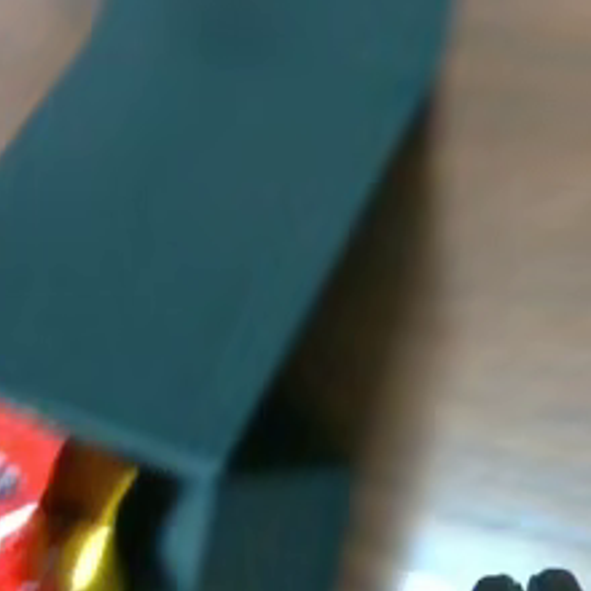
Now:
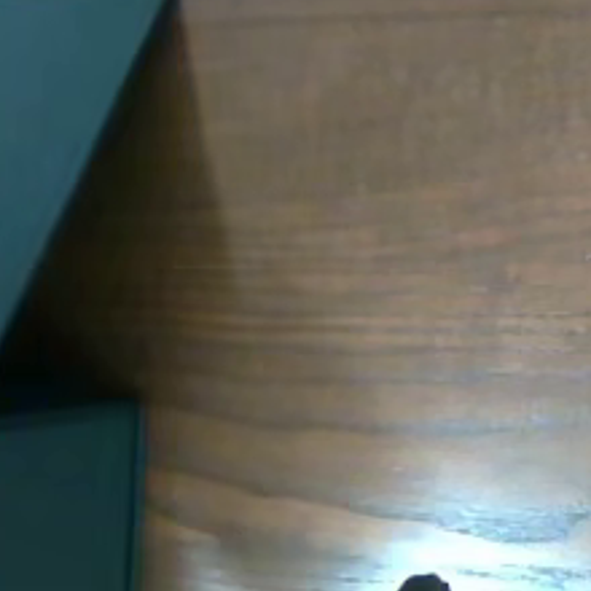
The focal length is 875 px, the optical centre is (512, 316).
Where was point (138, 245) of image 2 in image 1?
[365, 321]
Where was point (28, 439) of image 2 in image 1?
[259, 505]
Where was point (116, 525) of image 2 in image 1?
[309, 588]
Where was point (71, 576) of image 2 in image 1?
out of view
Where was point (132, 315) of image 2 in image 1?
[350, 387]
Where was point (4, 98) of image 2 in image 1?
[269, 169]
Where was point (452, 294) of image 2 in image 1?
out of view
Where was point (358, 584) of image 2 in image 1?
out of view
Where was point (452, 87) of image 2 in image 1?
out of view
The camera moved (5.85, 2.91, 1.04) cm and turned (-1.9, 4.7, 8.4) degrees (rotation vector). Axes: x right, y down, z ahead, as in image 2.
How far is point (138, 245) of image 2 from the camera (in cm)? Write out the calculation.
Match in image 1: (365, 321)
Lens distortion: small
With the camera's turn undone = (365, 321) rotated by (1.9, -4.7, -8.4) degrees = (290, 319)
Shift in x = 290 - 138 = 152 px
Pixels from centre = 290 - 512 = -222 px
Depth = (focal length × move right - pixels from centre × move ahead) / shift = (875 × 5.85 - (-222) × 1.04) / 152 = (5118.75 - (-230.88)) / 152 = 5349.63 / 152 = 35.2 cm
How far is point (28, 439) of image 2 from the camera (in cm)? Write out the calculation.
Match in image 1: (259, 505)
Lens distortion: small
With the camera's turn undone = (259, 505) rotated by (1.9, -4.7, -8.4) degrees = (211, 520)
Shift in x = 211 - 28 = 183 px
Pixels from centre = 211 - 512 = -301 px
Depth = (focal length × move right - pixels from centre × move ahead) / shift = (875 × 5.85 - (-301) × 1.04) / 183 = (5118.75 - (-313.04)) / 183 = 5431.79 / 183 = 29.7 cm
